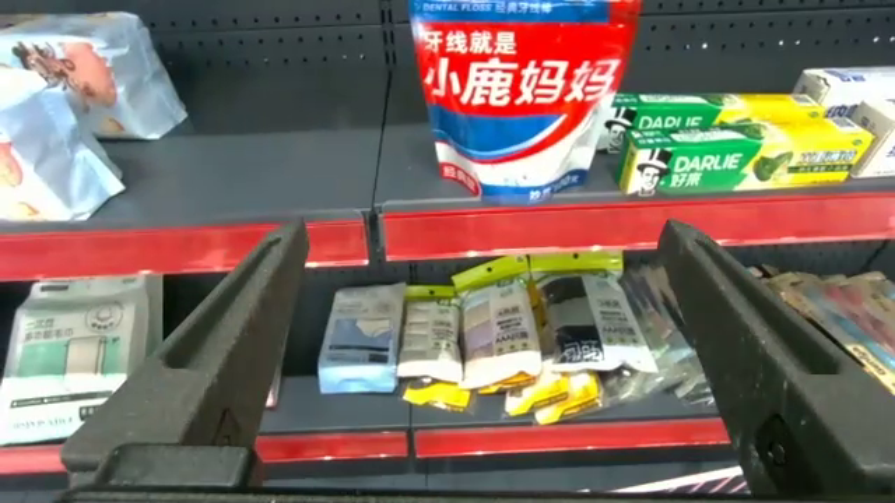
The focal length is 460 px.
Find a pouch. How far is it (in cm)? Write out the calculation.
Pixel: (525, 91)
Endpoints: (427, 101), (611, 101)
Apparent span = 611 - 427 = 184 px
Real span ≈ 13.3 cm
Distance from the camera = focal length × real span / apparent span = 460 × 13.3 / 184 = 33.2 cm
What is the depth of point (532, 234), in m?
0.376
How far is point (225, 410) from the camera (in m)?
0.079
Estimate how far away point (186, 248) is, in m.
0.377
